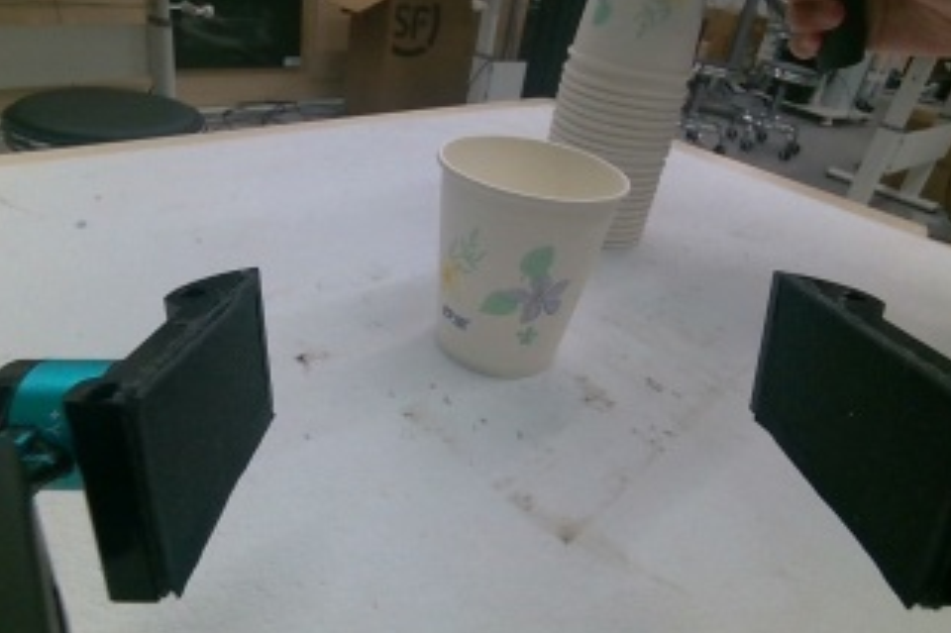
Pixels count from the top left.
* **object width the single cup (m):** 0.058
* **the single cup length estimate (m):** 0.098
